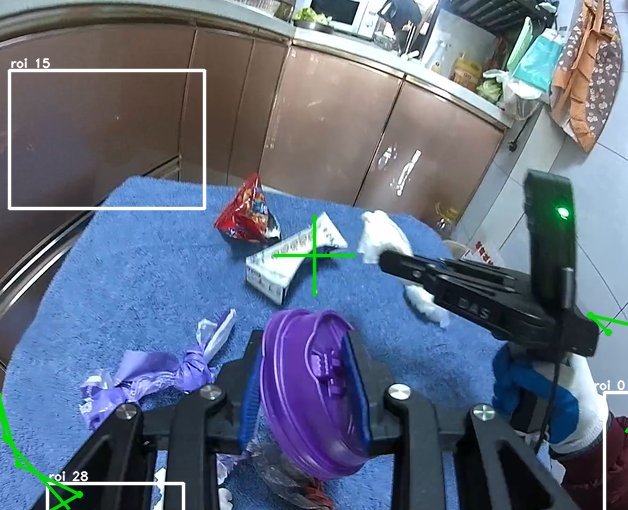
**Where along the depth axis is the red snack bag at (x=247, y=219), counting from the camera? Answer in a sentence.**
The camera sees the red snack bag at (x=247, y=219) at a depth of 12.7 in.

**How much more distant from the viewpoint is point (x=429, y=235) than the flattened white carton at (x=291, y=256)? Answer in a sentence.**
Relative to the flattened white carton at (x=291, y=256), point (x=429, y=235) is further back by 8.6 in.

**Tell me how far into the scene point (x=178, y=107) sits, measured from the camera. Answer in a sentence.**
From where the picture was taken, point (x=178, y=107) is about 20.0 in away.

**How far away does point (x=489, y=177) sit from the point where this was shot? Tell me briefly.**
The z-distance from the camera to point (x=489, y=177) is 37.4 in.

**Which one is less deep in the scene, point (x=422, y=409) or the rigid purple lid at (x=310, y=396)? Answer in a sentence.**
Comparing point (x=422, y=409) with the rigid purple lid at (x=310, y=396), the nearer to the camera is point (x=422, y=409).

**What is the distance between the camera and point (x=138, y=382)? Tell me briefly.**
Point (x=138, y=382) sits 6.0 in from the camera.

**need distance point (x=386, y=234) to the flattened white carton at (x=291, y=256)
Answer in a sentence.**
In the real scene, point (x=386, y=234) and the flattened white carton at (x=291, y=256) are separated by 4.2 in, point to point.

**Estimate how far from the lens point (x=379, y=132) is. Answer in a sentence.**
The estimated depth of point (x=379, y=132) from the camera is 40.1 in.

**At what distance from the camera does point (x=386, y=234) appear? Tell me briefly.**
The camera is separated from point (x=386, y=234) by 9.6 in.

